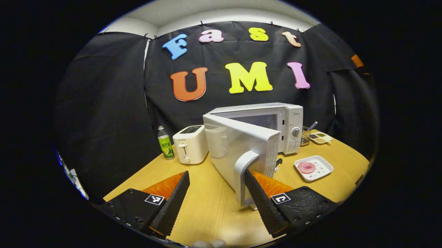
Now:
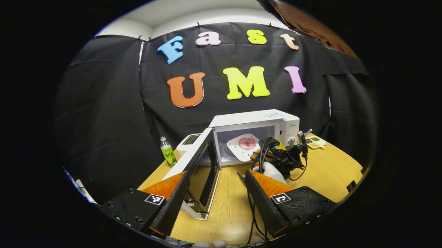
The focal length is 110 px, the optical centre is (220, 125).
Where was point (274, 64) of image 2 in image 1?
[276, 60]
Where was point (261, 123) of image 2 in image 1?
[261, 111]
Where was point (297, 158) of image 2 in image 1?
moved
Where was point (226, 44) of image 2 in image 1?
[228, 41]
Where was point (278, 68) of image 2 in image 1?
[281, 63]
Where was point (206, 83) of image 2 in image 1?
[208, 77]
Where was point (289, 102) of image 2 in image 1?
[293, 98]
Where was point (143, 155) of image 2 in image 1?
[142, 148]
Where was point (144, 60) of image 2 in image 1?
[149, 56]
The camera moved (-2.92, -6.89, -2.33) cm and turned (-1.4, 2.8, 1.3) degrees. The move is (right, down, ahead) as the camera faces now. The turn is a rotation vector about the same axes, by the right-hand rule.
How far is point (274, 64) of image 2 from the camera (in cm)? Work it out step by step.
In image 1: (276, 60)
Lens distortion: too large to triangulate
Estimated depth: about 73.1 cm
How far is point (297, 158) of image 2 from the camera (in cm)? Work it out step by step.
In image 1: it moved, so can't triangulate
Estimated depth: about 24.8 cm
